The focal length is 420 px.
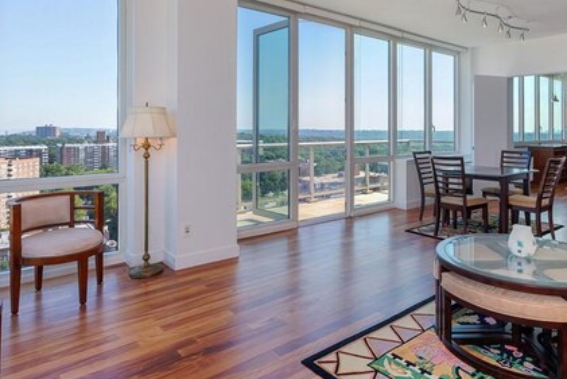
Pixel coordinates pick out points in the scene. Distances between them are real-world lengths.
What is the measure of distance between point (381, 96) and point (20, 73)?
4.50m

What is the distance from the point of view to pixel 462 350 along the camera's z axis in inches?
86.7

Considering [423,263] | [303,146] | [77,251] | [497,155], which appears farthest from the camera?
[497,155]

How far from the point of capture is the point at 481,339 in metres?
2.30

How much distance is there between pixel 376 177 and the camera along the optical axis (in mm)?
6467

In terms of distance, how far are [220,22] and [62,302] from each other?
261 cm

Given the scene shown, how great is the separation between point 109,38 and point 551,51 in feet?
20.7

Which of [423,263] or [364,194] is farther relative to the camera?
[364,194]

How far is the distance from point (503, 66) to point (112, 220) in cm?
655

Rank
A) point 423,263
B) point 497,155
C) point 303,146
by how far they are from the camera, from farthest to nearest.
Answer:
point 497,155
point 303,146
point 423,263

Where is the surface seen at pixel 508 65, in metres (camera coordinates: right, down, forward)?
(3.91, -2.15, 6.87)

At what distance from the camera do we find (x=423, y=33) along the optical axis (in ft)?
20.7

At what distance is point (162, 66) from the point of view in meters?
4.04

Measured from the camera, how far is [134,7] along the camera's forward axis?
12.8 feet

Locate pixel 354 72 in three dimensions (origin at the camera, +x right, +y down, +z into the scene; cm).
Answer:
(104, -168, 594)

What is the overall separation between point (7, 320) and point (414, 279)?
2.82 metres

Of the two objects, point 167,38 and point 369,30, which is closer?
point 167,38

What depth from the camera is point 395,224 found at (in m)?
5.44

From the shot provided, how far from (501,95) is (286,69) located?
4275 millimetres

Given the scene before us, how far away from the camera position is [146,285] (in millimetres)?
3530

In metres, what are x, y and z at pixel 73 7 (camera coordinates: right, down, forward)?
(-1.76, -1.56, 3.80)

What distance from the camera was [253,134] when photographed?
5022 mm

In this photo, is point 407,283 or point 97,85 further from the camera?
point 97,85
